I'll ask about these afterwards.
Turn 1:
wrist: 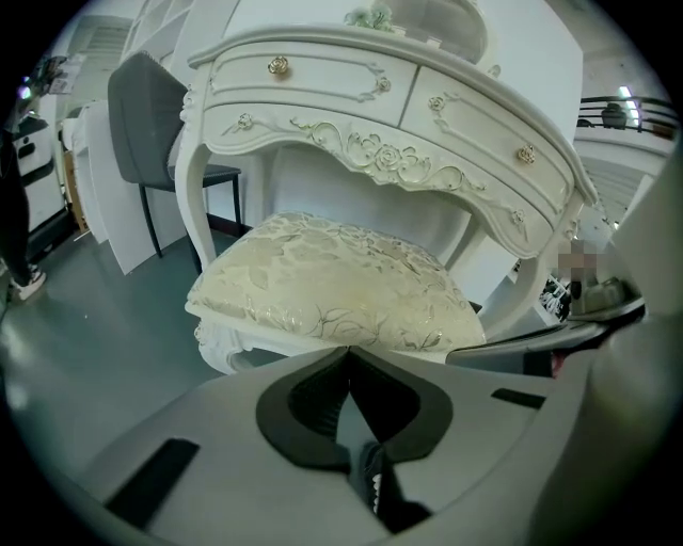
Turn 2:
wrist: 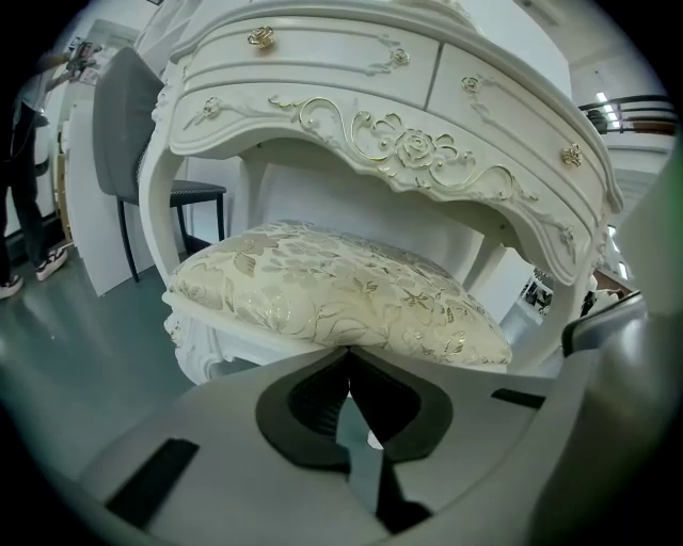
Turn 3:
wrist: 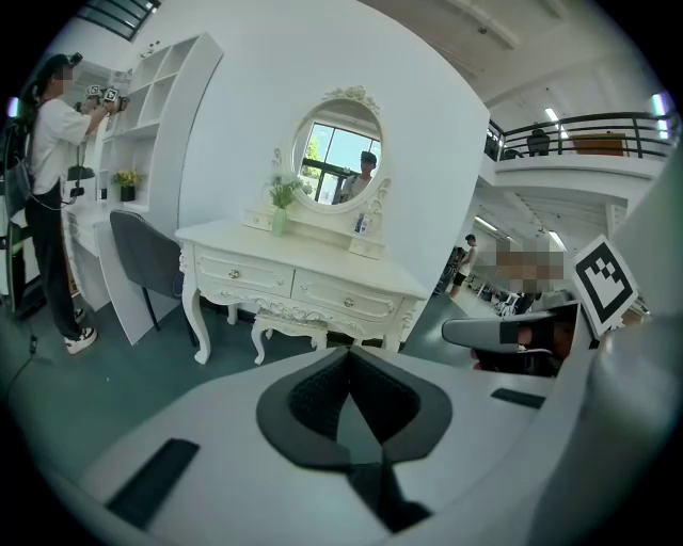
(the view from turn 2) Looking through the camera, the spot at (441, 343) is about 109 millimeters away.
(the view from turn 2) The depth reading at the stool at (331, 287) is 120 millimeters.
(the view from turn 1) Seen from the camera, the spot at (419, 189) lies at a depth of 226 millimeters.
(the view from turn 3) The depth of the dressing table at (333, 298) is 548 millimeters.
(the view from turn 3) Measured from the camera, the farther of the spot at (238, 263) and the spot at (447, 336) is the spot at (238, 263).
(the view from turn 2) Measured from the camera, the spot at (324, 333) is 103 millimeters away.
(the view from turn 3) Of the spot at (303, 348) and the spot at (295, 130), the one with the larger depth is the spot at (303, 348).
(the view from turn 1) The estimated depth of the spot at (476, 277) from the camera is 748 millimeters.
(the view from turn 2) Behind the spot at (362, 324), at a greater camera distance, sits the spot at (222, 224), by 527 millimeters.
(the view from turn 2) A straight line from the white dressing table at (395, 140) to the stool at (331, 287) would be 151 millimeters long.
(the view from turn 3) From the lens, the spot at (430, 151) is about 728 millimeters away.
